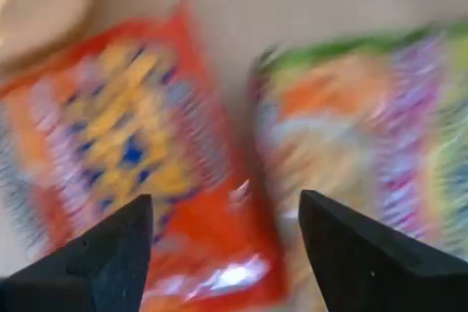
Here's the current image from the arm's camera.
Is the green-and-red printed plastic packet at 400,164 higher or lower than the gripper's aim point in the wrist camera, and by what distance? [cm] Answer in JSON. Positive means up. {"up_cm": 0.6}
Robot self-check: advance 1.2 cm in gripper direction; still short of the green-and-red printed plastic packet at 400,164? Answer in JSON. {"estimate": true}
For alignment with the red crinkled plastic noodle packet at 135,164, what lateral step should the arm take? [cm] Answer in JSON. Count right as positive. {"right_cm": -3.7}
